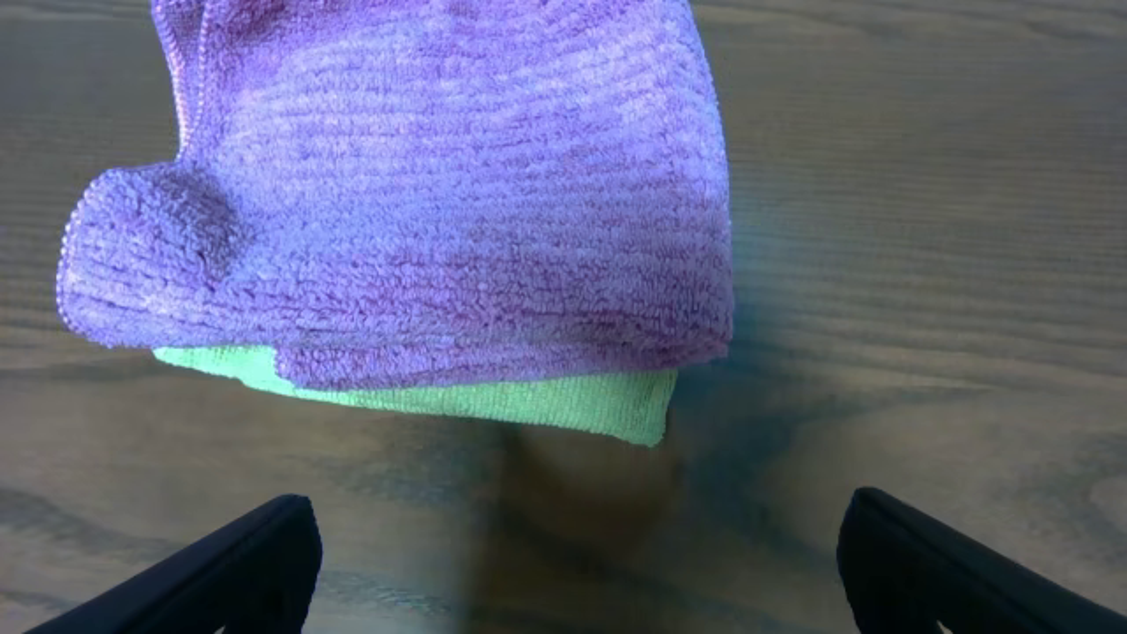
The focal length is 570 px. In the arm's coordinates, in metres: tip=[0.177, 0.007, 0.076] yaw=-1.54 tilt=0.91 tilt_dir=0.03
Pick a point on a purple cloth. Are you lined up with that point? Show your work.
Purple cloth: pixel (432, 212)
Spot straight below the gripper: (562, 557)
Error right in the picture: about -0.035 m
Error up in the picture: about 0.079 m
Picture right, in the arm's axes = (cos(yaw), sin(yaw)) = (cos(-1.54), sin(-1.54)) = (0.031, -1.000)
Picture up, in the arm's axes = (-sin(yaw), cos(yaw)) = (1.000, 0.031)
Move = error right * picture right + error up * picture up = -0.035 * (0.031, -1.000) + 0.079 * (1.000, 0.031) = (0.078, 0.037) m
Target = tip + move = (0.177, 0.007) + (0.078, 0.037) = (0.255, 0.044) m
Distance to move = sqrt(0.078^2 + 0.037^2) = 0.086 m
Lined up (within 0.02 m)? 0.086 >= 0.02, so no
